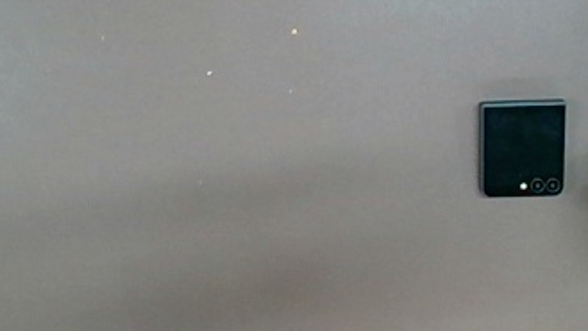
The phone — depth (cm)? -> Around 60.1 cm
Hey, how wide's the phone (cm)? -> Around 7.2 cm
